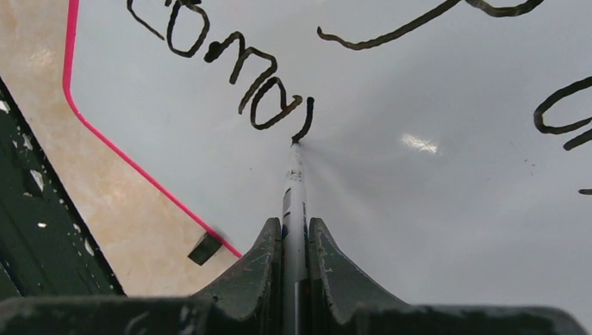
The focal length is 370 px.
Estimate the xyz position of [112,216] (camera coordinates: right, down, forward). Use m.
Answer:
(-0.146, 0.039, 0.300)

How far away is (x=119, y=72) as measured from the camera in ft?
0.724

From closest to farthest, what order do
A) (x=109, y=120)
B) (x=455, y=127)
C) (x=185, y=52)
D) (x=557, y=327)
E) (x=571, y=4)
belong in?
(x=557, y=327) < (x=571, y=4) < (x=455, y=127) < (x=185, y=52) < (x=109, y=120)

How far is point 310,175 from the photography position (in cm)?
20.0

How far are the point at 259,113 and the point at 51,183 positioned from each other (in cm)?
20.7

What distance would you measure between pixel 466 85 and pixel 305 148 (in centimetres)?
8.3

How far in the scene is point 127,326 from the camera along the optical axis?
0.032 metres

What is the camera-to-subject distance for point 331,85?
164mm

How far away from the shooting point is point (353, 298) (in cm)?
7.1

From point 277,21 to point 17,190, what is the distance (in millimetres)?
262

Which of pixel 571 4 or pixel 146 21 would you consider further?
pixel 146 21

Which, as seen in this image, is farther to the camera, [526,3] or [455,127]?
[455,127]

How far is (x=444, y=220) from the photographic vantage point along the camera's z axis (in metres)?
0.179

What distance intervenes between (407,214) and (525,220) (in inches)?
2.07

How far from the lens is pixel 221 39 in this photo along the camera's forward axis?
0.177 meters

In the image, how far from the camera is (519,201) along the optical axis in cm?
15.3

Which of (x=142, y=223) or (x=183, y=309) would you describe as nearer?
(x=183, y=309)

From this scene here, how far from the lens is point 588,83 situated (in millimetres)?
118

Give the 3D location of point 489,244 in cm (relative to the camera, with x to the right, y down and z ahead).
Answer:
(9.3, 3.7, 17.4)

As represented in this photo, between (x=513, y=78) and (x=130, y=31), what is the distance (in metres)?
0.183

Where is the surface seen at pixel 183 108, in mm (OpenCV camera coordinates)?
(-63, -34, 214)

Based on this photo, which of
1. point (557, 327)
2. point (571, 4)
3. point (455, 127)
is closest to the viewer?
point (557, 327)

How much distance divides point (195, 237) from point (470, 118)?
0.231m
